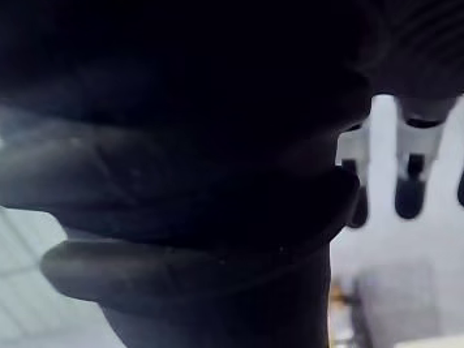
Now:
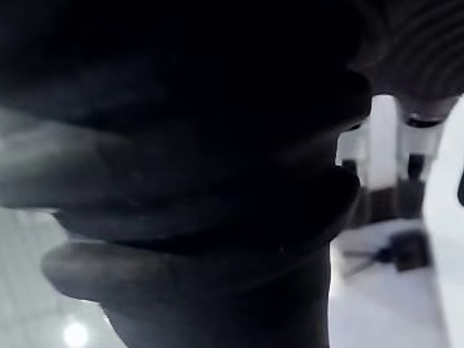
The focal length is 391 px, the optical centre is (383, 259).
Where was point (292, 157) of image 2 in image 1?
on the gripper
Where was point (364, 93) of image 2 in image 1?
on the gripper
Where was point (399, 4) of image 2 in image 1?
on the gripper
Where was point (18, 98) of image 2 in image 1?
on the gripper
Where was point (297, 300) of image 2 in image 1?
on the gripper
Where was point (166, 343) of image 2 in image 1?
on the gripper
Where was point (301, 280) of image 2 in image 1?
on the gripper
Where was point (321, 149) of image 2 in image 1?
on the gripper
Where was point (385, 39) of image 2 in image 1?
on the gripper
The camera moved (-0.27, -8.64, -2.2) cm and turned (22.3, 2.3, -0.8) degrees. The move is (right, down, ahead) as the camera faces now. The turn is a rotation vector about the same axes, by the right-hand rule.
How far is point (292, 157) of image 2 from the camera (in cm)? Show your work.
Same point in image 1: it moves with the camera, so can't triangulate
Depth by eye ≈ 5.6 cm
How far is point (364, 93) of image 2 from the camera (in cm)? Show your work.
Same point in image 1: it moves with the camera, so can't triangulate
Depth by eye ≈ 6.3 cm
